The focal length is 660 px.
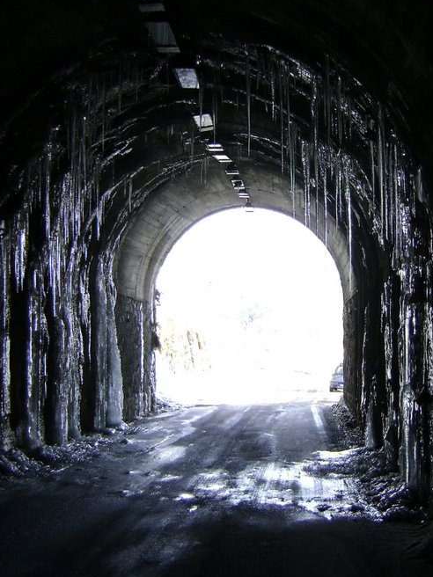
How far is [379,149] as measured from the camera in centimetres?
774

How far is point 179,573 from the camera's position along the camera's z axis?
16.1 feet

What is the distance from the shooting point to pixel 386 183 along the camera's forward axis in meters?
8.34

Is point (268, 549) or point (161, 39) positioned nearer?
point (268, 549)

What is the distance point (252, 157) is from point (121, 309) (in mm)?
4709

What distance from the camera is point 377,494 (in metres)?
7.37

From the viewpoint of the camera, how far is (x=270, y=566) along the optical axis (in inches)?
201

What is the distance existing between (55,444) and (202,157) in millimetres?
6079

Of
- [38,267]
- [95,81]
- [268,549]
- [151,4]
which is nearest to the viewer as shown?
[268,549]

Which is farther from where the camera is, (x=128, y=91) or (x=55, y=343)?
(x=55, y=343)

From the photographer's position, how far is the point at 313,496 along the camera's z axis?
24.4ft

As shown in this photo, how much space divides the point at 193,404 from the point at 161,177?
8334mm

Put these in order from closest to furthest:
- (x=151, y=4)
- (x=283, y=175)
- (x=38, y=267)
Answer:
(x=151, y=4) < (x=38, y=267) < (x=283, y=175)

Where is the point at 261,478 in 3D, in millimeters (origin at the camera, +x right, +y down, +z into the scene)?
(575, 2400, 8432)

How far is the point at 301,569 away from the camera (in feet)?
16.5

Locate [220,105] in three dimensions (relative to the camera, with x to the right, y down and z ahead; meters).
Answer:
(0.06, -2.80, 10.05)

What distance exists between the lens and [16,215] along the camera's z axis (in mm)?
9586

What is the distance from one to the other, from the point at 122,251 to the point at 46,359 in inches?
179

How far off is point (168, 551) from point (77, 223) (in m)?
7.34

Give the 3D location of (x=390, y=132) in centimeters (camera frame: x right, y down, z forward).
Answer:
(188, -169, 708)

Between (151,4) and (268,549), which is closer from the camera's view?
(268,549)

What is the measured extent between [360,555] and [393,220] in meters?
4.32

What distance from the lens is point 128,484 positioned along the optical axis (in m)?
8.24
